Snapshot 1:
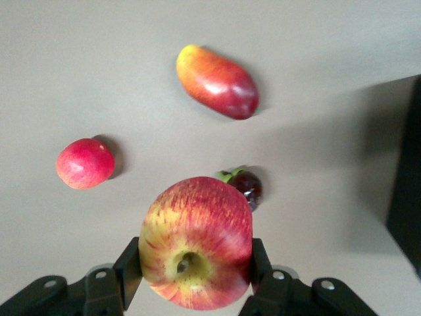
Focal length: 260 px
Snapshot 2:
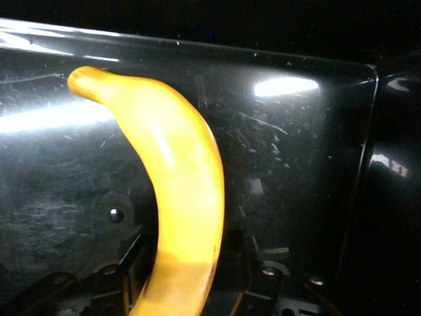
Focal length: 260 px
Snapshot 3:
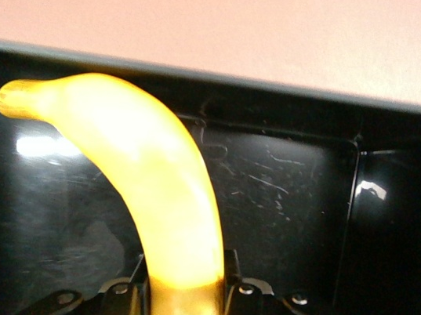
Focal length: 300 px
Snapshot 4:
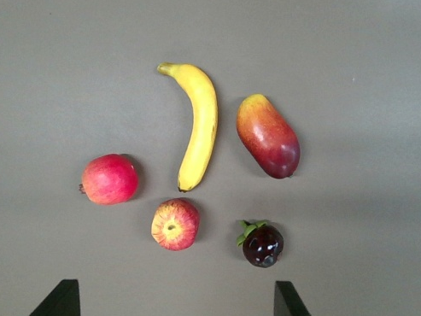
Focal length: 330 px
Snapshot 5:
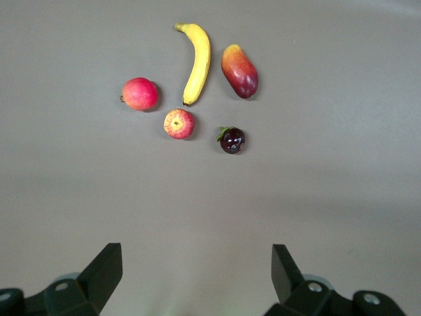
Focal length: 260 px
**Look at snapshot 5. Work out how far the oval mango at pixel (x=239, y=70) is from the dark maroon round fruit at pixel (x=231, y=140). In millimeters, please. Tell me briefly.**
About 152 mm apart.

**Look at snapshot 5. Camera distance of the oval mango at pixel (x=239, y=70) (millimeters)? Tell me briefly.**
About 551 mm from the camera.

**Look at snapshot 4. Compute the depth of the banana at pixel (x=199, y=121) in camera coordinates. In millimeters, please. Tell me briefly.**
I'd estimate 463 mm.

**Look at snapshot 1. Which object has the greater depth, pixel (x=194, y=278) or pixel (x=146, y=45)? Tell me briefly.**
Pixel (x=146, y=45) is the farther one.

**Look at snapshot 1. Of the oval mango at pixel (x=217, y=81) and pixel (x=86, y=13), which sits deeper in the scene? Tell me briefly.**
Pixel (x=86, y=13) sits farther back.

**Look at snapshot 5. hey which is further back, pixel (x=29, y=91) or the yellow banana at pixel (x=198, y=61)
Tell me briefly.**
Pixel (x=29, y=91) lies farther out.

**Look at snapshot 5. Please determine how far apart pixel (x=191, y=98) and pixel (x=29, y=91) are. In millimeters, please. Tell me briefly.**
Roughly 436 mm in a straight line.

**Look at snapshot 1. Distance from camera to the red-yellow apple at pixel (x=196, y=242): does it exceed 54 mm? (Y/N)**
Y

